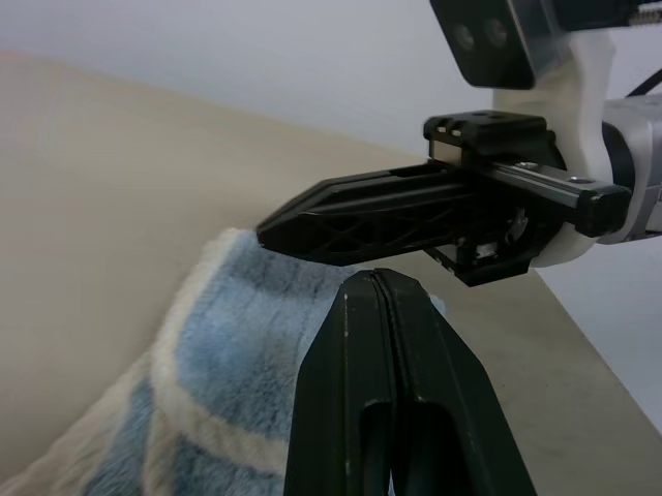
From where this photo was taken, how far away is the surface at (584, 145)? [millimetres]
Its depth is about 138 millimetres.

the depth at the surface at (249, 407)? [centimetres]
Around 13.2 centimetres.

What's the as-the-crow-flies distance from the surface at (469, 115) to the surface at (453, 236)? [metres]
About 0.046 metres, straight-line.

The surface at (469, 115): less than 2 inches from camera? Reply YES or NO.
NO

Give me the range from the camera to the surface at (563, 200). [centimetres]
Its depth is about 11.7 centimetres.

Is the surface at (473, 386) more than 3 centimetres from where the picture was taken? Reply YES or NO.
YES

